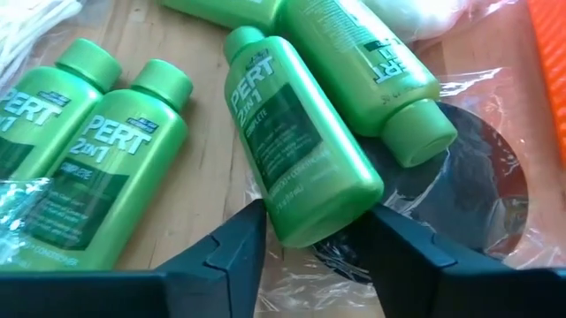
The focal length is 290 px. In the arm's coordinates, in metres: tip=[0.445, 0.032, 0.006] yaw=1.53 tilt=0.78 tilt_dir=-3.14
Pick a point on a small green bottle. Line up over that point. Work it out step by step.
Small green bottle: pixel (48, 104)
Spot straight below the gripper: (316, 206)
Offset right in the image ≈ -0.106 m
Offset up in the image ≈ 0.038 m
Image right, in the arm's axes = (cos(yaw), sin(yaw)) = (cos(1.53), sin(1.53)) = (0.041, 0.999)
Image up, in the arm's axes = (-sin(yaw), cos(yaw)) = (-0.999, 0.041)
Move = offset right · image right + offset up · image up = -0.106 · (0.041, 0.999) + 0.038 · (-0.999, 0.041) = (-0.042, -0.104) m
Target = tip + move = (0.445, 0.032) + (-0.042, -0.104) = (0.403, -0.072) m
Length of the move = √((-0.042)² + (-0.104)²) = 0.112 m
Already lined up (within 0.02 m)? 0.112 ≥ 0.02, so no
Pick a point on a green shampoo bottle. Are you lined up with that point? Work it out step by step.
Green shampoo bottle: pixel (125, 145)
Spot straight below the gripper: (316, 206)
Offset right in the image ≈ -0.072 m
Offset up in the image ≈ 0.020 m
Image right, in the arm's axes = (cos(yaw), sin(yaw)) = (cos(1.53), sin(1.53)) = (0.041, 0.999)
Image up, in the arm's axes = (-sin(yaw), cos(yaw)) = (-0.999, 0.041)
Move = offset right · image right + offset up · image up = -0.072 · (0.041, 0.999) + 0.020 · (-0.999, 0.041) = (-0.023, -0.071) m
Target = tip + move = (0.445, 0.032) + (-0.023, -0.071) = (0.422, -0.039) m
Length of the move = √((-0.023)² + (-0.071)²) = 0.075 m
Lined up (within 0.02 m)? 0.075 ≥ 0.02, so no
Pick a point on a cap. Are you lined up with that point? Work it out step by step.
Cap: pixel (419, 133)
Spot straight below the gripper: (316, 206)
Offset right in the image ≈ 0.038 m
Offset up in the image ≈ 0.023 m
Image right, in the arm's axes = (cos(yaw), sin(yaw)) = (cos(1.53), sin(1.53)) = (0.041, 0.999)
Image up, in the arm's axes = (-sin(yaw), cos(yaw)) = (-0.999, 0.041)
Move = offset right · image right + offset up · image up = 0.038 · (0.041, 0.999) + 0.023 · (-0.999, 0.041) = (-0.021, 0.039) m
Target = tip + move = (0.445, 0.032) + (-0.021, 0.039) = (0.424, 0.071) m
Length of the move = √((-0.021)² + 0.039²) = 0.044 m
Lined up (within 0.02 m)? 0.044 ≥ 0.02, so no
